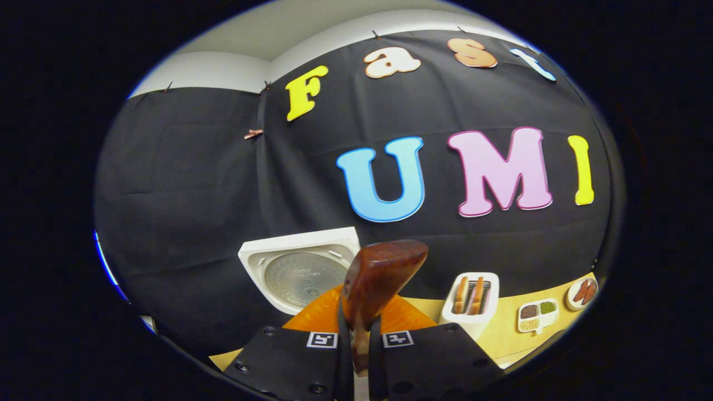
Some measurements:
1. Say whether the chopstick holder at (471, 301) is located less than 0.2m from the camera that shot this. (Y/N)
N
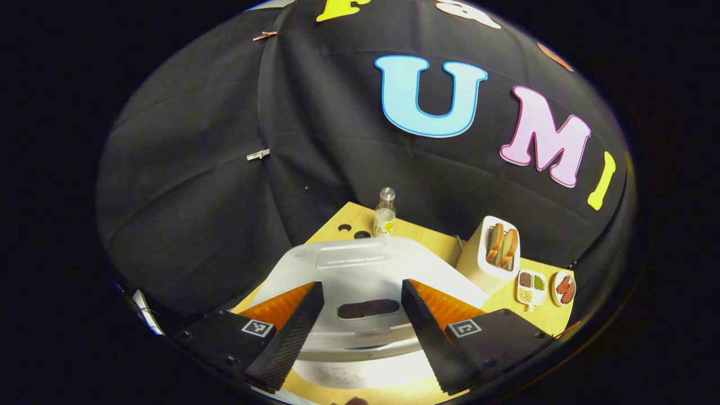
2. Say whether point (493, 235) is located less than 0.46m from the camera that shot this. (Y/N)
Y
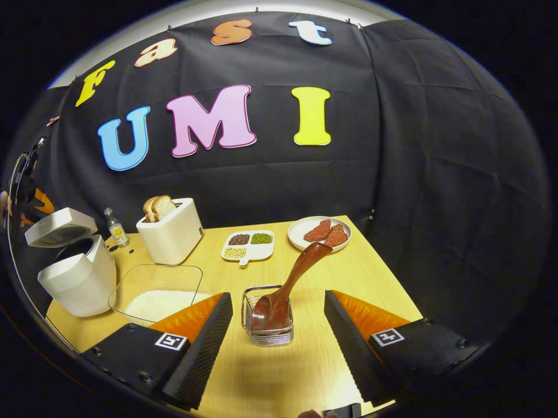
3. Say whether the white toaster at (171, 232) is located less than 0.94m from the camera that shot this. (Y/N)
Y
